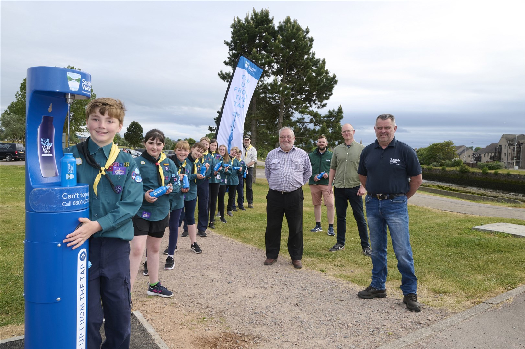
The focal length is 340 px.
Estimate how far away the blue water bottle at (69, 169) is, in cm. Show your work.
Edges: (68, 153), (68, 186)
Actual size: about 20.2 cm
Size in pixels = 186 - 153 = 33 px
Depth = focal length * actual size / size in pixels = 340 * 20.2 / 33 = 208.1 cm
